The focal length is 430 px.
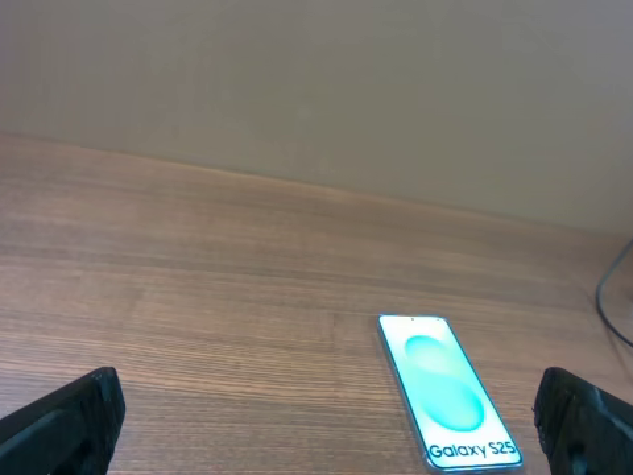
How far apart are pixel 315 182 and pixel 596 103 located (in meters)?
0.41

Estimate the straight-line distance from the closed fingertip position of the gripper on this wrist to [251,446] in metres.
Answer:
0.20

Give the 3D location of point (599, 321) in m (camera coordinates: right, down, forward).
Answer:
(0.314, 0.093, 0.458)

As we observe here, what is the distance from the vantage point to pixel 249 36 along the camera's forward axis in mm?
519

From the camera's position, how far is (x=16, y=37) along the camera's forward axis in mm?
512

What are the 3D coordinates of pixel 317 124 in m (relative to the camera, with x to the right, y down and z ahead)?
(0.001, -0.152, 0.579)

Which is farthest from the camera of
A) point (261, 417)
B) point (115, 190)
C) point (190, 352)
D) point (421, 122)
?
point (421, 122)

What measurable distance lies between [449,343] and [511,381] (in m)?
0.06

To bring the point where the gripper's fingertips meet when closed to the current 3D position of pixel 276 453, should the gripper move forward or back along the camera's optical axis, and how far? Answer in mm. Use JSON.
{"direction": "forward", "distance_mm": 167}

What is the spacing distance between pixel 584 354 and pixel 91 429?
44.6 cm

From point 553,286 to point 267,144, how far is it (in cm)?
41.0

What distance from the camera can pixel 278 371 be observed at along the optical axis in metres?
0.32

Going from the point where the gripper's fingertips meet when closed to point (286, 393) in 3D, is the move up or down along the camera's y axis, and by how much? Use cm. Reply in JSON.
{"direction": "down", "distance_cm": 7.6}

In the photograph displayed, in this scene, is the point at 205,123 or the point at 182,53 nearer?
the point at 182,53

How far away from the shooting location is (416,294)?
0.44m

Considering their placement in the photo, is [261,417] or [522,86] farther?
[522,86]

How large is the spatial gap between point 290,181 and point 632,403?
0.46m

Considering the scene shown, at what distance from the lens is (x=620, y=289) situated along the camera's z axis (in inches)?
20.89

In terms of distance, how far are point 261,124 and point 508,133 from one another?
346 millimetres

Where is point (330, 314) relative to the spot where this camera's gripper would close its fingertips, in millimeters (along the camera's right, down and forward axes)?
(10, 35, 289)

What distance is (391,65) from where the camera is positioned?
0.54m

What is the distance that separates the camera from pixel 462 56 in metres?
0.54

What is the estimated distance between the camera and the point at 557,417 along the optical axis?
0.280 ft

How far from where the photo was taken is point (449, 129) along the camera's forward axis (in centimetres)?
58.8

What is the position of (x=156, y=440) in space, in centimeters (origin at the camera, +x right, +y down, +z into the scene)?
(-9.5, 12.1, 25.7)

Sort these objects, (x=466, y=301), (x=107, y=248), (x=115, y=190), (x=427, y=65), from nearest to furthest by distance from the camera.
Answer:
(x=107, y=248), (x=466, y=301), (x=115, y=190), (x=427, y=65)

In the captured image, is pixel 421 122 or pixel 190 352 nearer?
pixel 190 352
